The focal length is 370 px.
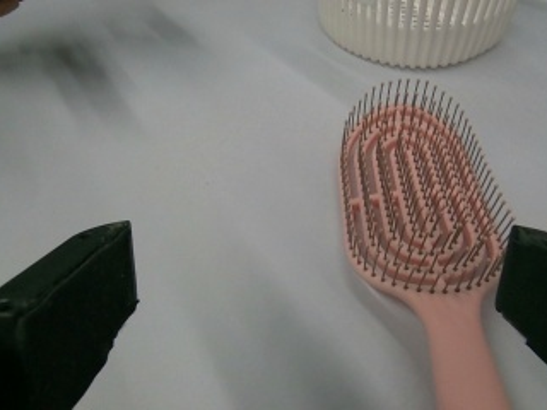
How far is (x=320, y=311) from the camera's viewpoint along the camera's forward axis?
0.169 m

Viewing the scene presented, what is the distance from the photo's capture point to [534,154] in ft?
0.672

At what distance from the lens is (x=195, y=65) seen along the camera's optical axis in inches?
12.43

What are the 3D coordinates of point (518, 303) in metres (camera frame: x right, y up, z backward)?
(0.055, -0.022, -0.083)

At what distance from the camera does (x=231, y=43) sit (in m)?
0.330

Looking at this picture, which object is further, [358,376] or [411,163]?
[411,163]

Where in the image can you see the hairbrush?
[419, 205]

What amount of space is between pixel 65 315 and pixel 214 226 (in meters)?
0.145

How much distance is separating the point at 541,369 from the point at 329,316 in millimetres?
84

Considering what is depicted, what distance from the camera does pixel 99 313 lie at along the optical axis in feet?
0.236

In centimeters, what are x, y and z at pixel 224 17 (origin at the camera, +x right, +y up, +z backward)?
(-4.7, 18.3, -36.3)

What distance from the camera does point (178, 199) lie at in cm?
22.4

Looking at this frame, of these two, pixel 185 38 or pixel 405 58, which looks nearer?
pixel 405 58

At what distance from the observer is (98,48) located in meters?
0.359

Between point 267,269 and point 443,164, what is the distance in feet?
0.352

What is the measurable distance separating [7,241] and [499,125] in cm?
30.5

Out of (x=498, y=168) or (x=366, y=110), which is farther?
(x=366, y=110)

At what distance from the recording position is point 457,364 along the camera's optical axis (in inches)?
4.97
